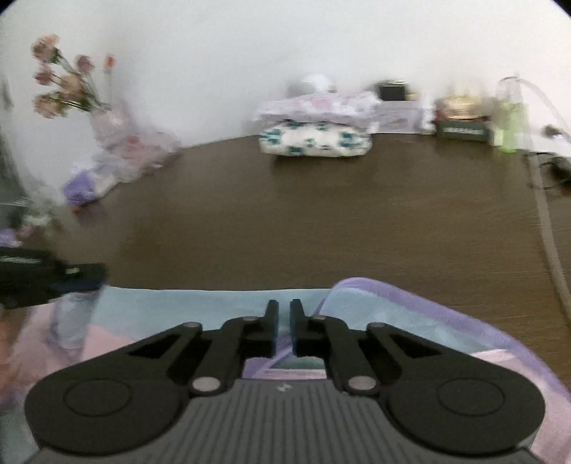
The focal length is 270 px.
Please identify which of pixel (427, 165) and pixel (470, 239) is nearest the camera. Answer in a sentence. Of pixel (427, 165) and pixel (470, 239), the shallower in depth is pixel (470, 239).
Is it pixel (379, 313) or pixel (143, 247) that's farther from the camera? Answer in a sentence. Between pixel (379, 313) and pixel (143, 247), the object deeper in the scene is pixel (143, 247).
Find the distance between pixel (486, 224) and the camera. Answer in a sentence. Pixel (486, 224) has a depth from the camera of 0.220 m.
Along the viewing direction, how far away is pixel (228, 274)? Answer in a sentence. The distance between the camera and pixel (228, 274) comes out to 0.243 m.
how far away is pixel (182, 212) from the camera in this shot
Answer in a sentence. Relative to the camera, pixel (182, 212) sits at a depth of 0.362 m.
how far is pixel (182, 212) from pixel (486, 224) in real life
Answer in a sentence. Between pixel (486, 224) and pixel (182, 212), the distance is 0.384 m.
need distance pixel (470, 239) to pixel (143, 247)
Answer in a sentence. As the crow flies, pixel (470, 239) to pixel (143, 247) is 0.374 m.
